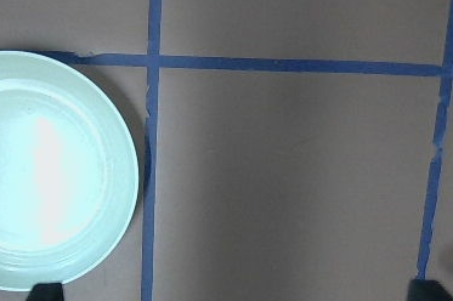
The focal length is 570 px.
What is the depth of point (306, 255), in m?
0.489
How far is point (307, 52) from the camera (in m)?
0.451
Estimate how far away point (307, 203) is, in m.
0.478
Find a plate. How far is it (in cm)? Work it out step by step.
Position in the image: (15, 158)
Edge pixels: (15, 51), (15, 289)
Size in the image = 289 - 51 = 238 px
True size ≈ 19.2 cm
Depth = focal length · true size / size in the image = 570 · 19.2 / 238 = 46.0 cm
